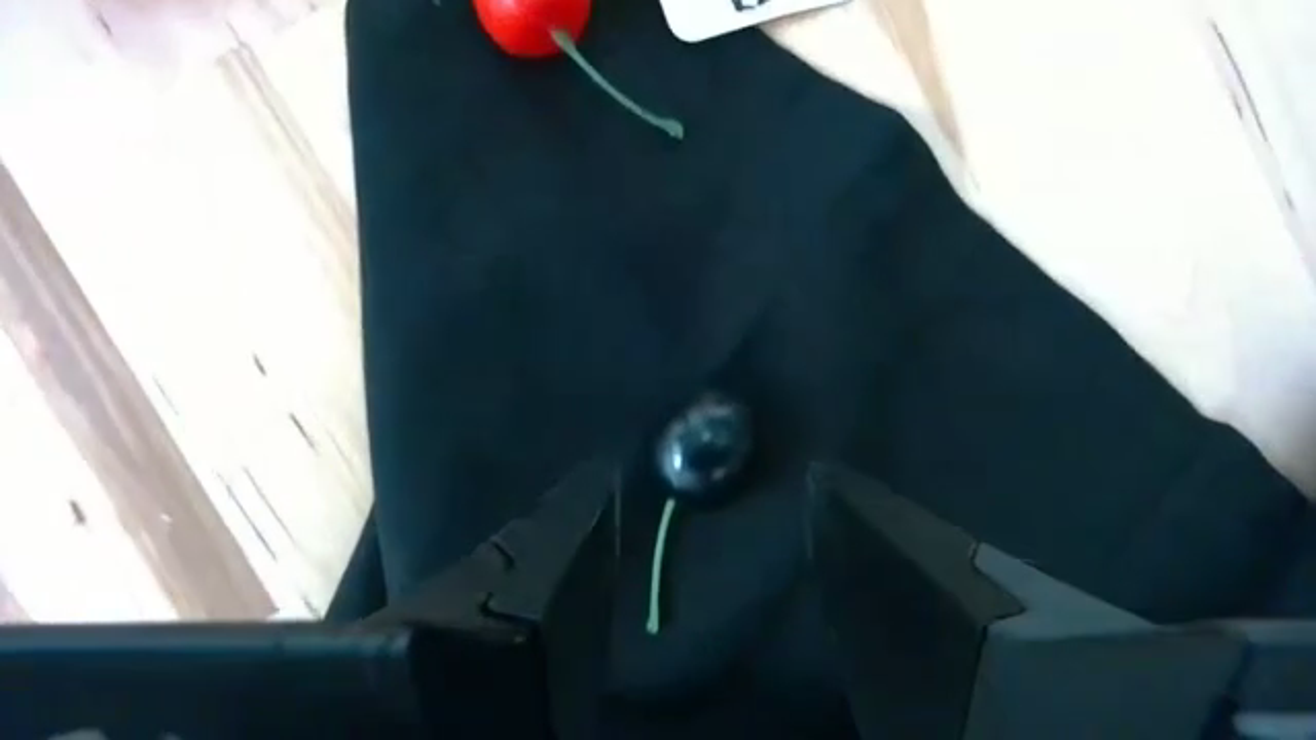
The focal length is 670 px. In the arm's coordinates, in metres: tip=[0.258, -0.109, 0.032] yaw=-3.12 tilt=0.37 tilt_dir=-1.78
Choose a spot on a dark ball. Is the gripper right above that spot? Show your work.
Dark ball: pixel (706, 440)
Going straight down, the gripper lands at: (701, 473)
Offset right in the image ≈ 0.001 m
Offset up in the image ≈ 0.007 m
Image right, in the arm's axes = (cos(yaw), sin(yaw)) = (cos(-3.12), sin(-3.12)) = (-1.000, -0.022)
Image up, in the arm's axes = (-sin(yaw), cos(yaw)) = (0.022, -1.000)
Move = offset right × image right + offset up × image up = 0.001 × (-1.000, -0.022) + 0.007 × (0.022, -1.000) = (-0.001, -0.007) m
New position = tip + move = (0.258, -0.109) + (-0.001, -0.007) = (0.257, -0.116) m
Distance to move = √((-0.001)² + (-0.007)²) = 0.007 m
Lined up (within 0.02 m)? 0.007 < 0.02, so yes
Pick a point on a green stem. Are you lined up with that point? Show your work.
Green stem: pixel (669, 124)
Going straight down, the gripper lands at: (701, 473)
Offset right in the image ≈ -0.005 m
Offset up in the image ≈ 0.076 m
Image right, in the arm's axes = (cos(yaw), sin(yaw)) = (cos(-3.12), sin(-3.12)) = (-1.000, -0.022)
Image up, in the arm's axes = (-sin(yaw), cos(yaw)) = (0.022, -1.000)
Move = offset right × image right + offset up × image up = -0.005 × (-1.000, -0.022) + 0.076 × (0.022, -1.000) = (0.007, -0.076) m
New position = tip + move = (0.258, -0.109) + (0.007, -0.076) = (0.265, -0.185) m
Distance to move = √(0.007² + (-0.076)²) = 0.076 m
Lined up (within 0.02 m)? 0.076 ≥ 0.02, so no
